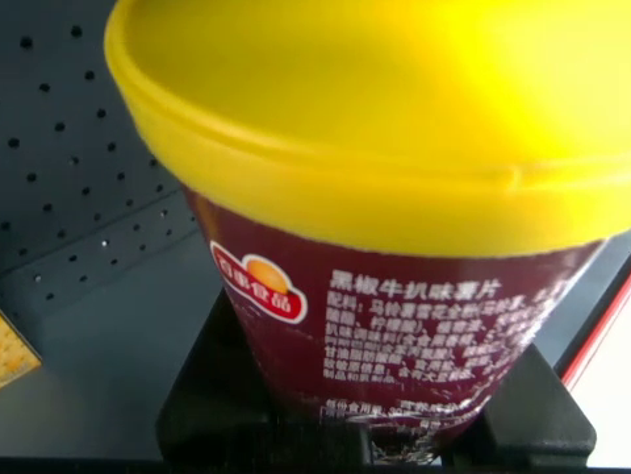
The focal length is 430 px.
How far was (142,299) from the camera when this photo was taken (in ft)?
1.117

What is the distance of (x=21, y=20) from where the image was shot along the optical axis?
0.206 meters

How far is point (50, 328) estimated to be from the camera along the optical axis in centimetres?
31.5

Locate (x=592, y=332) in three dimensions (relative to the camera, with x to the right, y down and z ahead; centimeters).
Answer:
(23.2, 8.0, 36.7)

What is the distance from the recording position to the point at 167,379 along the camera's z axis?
0.990ft

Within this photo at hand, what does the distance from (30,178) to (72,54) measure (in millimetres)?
79

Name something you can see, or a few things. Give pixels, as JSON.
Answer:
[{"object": "yellow lid", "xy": [421, 107]}]

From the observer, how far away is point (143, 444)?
27.4 centimetres

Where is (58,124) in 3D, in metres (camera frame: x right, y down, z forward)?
(-0.149, -0.065, 0.253)

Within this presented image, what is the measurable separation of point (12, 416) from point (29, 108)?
0.624 feet

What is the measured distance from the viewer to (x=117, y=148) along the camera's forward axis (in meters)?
0.286

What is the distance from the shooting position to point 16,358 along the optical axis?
0.279m

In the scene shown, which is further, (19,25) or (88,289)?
(88,289)

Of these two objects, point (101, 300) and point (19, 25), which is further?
point (101, 300)

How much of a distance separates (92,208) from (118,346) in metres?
0.100

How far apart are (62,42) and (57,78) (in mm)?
19

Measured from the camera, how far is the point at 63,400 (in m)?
0.284

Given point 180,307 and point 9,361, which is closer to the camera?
point 9,361
